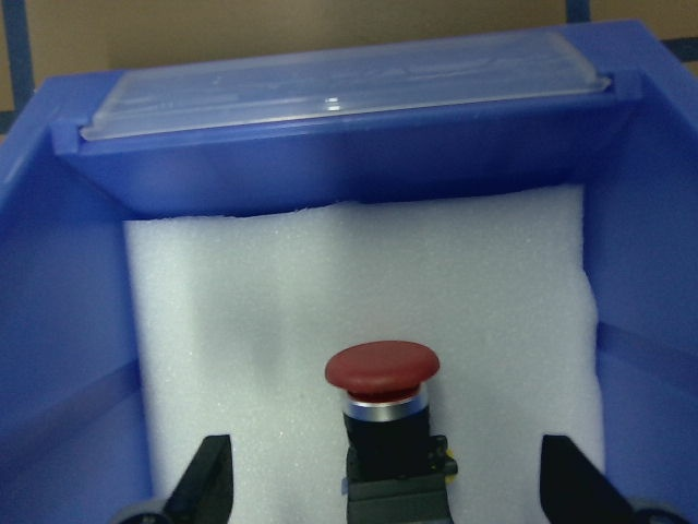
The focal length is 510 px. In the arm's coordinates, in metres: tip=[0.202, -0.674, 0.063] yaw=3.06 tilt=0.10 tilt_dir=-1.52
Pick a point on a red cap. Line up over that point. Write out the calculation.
Red cap: at (386, 370)
Spot straight below the gripper: (390, 442)
Offset right in the image ≈ -0.002 m
Offset up in the image ≈ 0.025 m
Image right, in the arm's axes = (cos(yaw), sin(yaw)) = (cos(3.06), sin(3.06)) = (-0.997, 0.082)
Image up, in the arm's axes = (-sin(yaw), cos(yaw)) = (-0.082, -0.997)
Move = offset right × image right + offset up × image up = -0.002 × (-0.997, 0.082) + 0.025 × (-0.082, -0.997) = (0.000, -0.025) m
Goal = tip + move = (0.202, -0.674) + (0.000, -0.025) = (0.202, -0.699) m
Distance to move = √(0.000² + (-0.025)²) = 0.025 m
Lined up already (within 0.02 m)? 0.025 ≥ 0.02, so no
